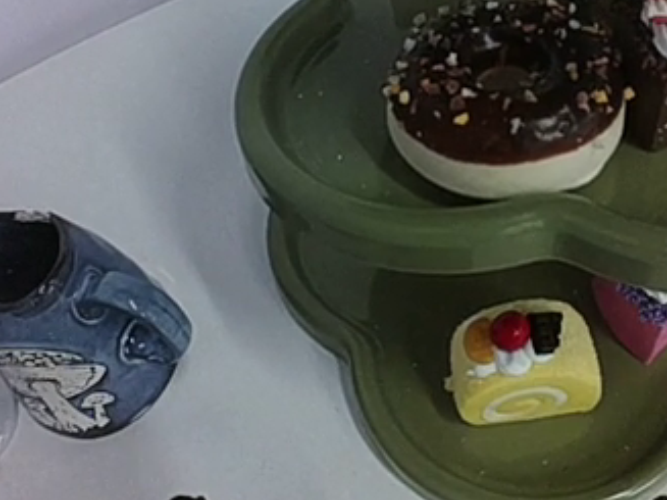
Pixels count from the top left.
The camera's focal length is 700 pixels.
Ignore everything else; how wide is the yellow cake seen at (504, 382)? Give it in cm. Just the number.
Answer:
5.6
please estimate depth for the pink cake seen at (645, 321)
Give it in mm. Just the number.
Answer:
279
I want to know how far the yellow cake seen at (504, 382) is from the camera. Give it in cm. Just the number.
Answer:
24.9
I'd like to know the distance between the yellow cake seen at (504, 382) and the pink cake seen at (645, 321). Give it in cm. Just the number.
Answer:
7.1
